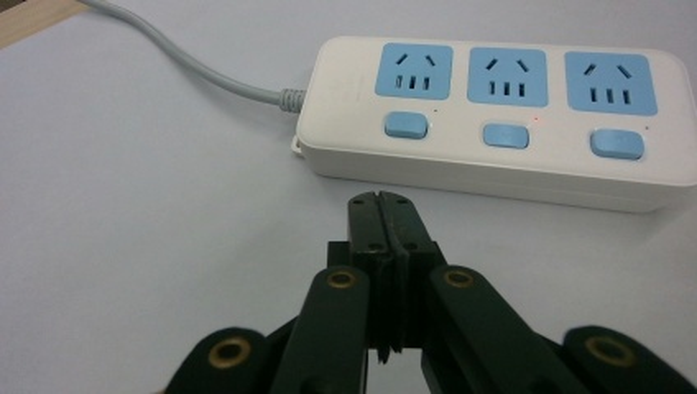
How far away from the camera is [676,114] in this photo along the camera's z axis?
146 millimetres

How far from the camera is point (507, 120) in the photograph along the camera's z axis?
0.154 meters

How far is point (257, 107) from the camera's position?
21.4 centimetres

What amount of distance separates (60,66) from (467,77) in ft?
0.908

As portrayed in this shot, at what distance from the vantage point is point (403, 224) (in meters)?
0.092

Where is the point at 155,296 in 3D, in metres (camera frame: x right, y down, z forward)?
(-0.093, 0.047, 0.170)

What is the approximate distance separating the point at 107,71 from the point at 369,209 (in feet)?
0.780

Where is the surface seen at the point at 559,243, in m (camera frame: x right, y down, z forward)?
(0.095, 0.021, 0.160)

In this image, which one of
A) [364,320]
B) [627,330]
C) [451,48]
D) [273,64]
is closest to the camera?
[364,320]

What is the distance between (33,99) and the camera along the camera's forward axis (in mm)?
240

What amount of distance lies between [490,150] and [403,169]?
0.038 m

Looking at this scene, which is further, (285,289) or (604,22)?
(604,22)

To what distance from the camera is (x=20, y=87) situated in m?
0.247

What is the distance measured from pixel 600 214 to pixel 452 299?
13.8 centimetres

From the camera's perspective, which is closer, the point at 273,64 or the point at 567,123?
the point at 567,123

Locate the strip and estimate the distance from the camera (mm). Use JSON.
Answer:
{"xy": [495, 123], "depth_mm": 154}

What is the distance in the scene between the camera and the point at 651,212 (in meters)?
0.161

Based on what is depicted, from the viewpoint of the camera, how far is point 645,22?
21.0cm
